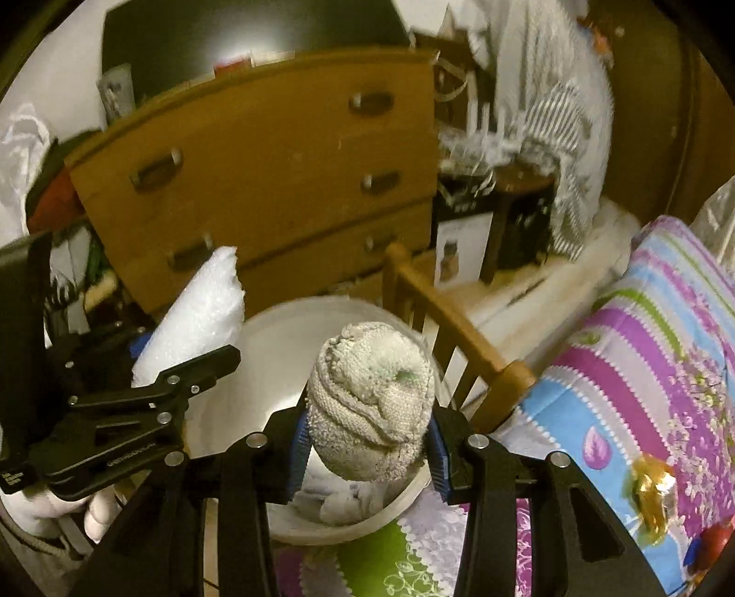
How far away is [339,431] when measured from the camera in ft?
0.29

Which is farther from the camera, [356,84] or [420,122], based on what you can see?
[420,122]

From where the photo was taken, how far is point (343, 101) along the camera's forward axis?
1.542ft

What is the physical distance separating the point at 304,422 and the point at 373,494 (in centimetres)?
27.1

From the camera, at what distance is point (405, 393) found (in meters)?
0.09

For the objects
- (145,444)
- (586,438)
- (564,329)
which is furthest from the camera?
(564,329)

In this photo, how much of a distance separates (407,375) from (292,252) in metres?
0.59

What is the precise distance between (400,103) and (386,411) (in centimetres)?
64.7

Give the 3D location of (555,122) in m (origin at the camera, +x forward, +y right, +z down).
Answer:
(0.759, 0.714, -0.691)

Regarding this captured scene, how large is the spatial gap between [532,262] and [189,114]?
4.264ft

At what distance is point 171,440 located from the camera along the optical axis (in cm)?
8.8

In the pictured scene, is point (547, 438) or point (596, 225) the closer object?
point (547, 438)

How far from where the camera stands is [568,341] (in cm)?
33.8

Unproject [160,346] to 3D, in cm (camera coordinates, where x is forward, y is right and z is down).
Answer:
(13.7, -12.4, 2.7)

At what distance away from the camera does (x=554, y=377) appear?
10.70 inches

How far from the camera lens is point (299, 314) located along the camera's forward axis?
0.32 metres

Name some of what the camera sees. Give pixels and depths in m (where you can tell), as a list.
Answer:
- balled grey-beige sock (373, 401): 0.087 m
- gold wrapper (653, 489)
- striped cover (646, 369)
- foam (202, 309): 0.150 m
- wooden bed rail (452, 318): 0.307 m

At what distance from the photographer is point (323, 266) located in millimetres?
709
